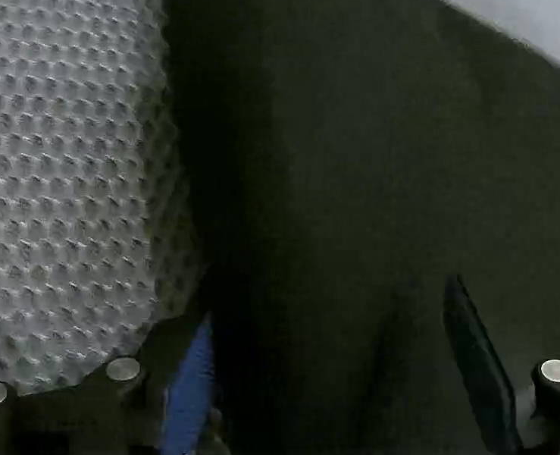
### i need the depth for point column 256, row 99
It's roughly 12.1 centimeters from the lens.

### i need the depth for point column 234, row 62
It's roughly 12.2 centimeters from the lens.

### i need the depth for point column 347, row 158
It's roughly 13.1 centimeters from the lens.

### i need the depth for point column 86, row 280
It's roughly 11.0 centimeters from the lens.

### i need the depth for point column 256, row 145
It's roughly 12.0 centimeters from the lens.

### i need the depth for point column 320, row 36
It's roughly 13.3 centimeters from the lens.

